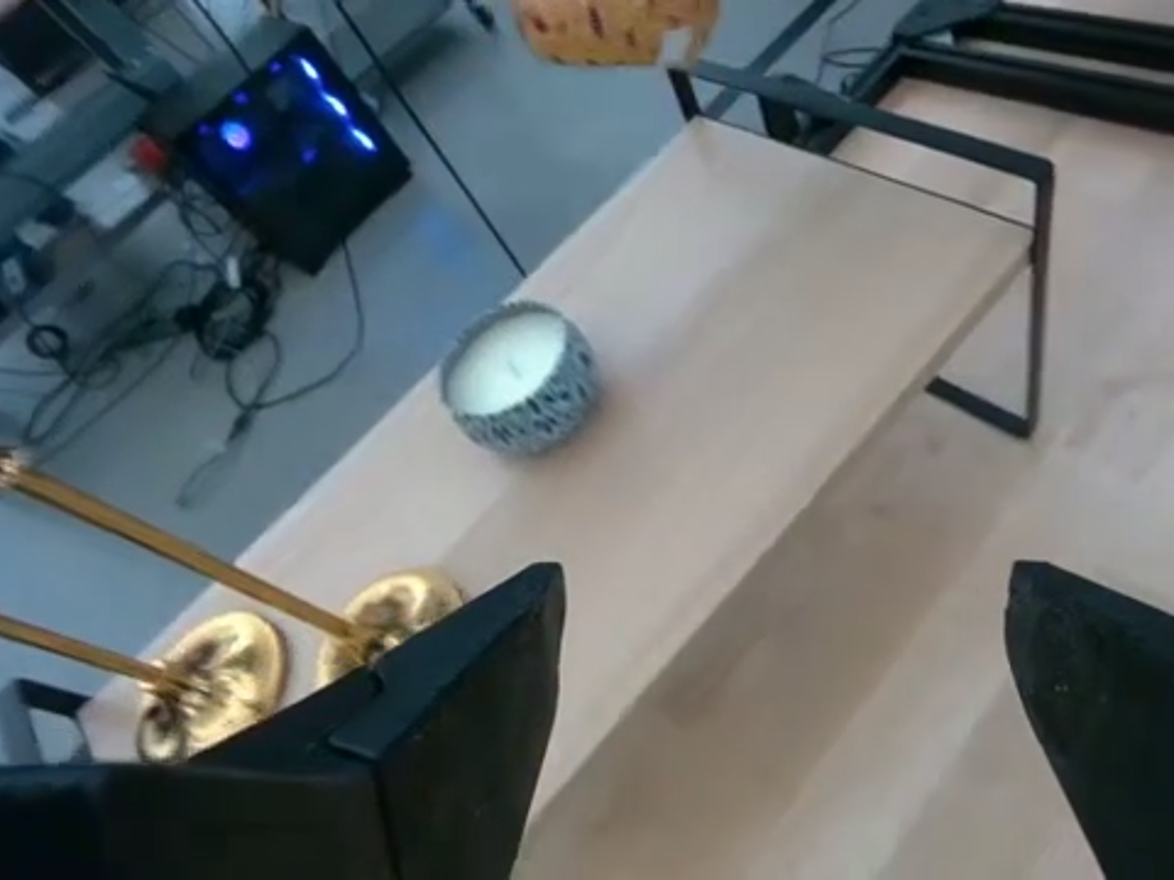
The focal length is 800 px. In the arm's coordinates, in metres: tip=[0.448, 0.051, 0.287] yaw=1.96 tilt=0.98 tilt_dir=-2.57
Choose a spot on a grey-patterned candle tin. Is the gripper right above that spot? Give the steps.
Grey-patterned candle tin: pixel (536, 426)
Going straight down, the gripper lands at: (899, 862)
Error right in the image ≈ -0.110 m
Error up in the image ≈ 0.134 m
Image right, in the arm's axes = (cos(yaw), sin(yaw)) = (cos(1.96), sin(1.96)) = (-0.379, 0.925)
Image up, in the arm's axes = (-sin(yaw), cos(yaw)) = (-0.925, -0.379)
Move = error right × image right + error up × image up = -0.110 × (-0.379, 0.925) + 0.134 × (-0.925, -0.379) = (-0.082, -0.153) m
New position = tip + move = (0.448, 0.051) + (-0.082, -0.153) = (0.366, -0.102) m
Length of the move = √((-0.082)² + (-0.153)²) = 0.174 m
Lined up (within 0.02 m)? 0.174 ≥ 0.02, so no
